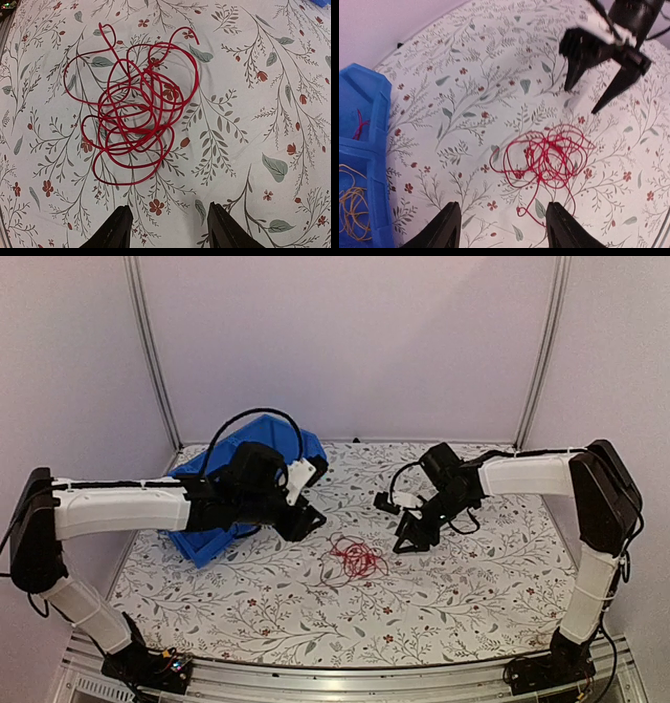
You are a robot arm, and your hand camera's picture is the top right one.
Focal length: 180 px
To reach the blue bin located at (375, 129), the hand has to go left.
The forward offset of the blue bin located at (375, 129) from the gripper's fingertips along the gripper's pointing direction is 0.136 meters.
